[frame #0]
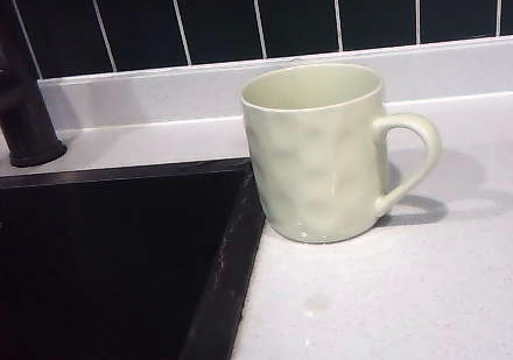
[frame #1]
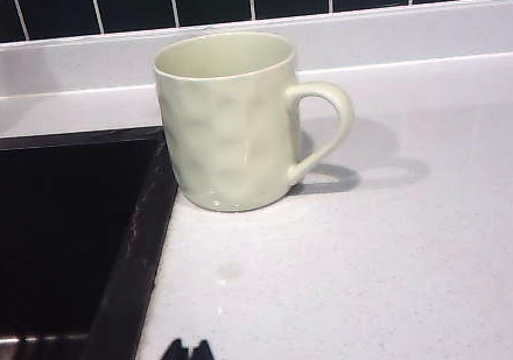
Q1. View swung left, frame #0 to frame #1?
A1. no

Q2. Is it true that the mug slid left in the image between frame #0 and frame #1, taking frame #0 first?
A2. yes

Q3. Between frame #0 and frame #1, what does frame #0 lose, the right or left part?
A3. right

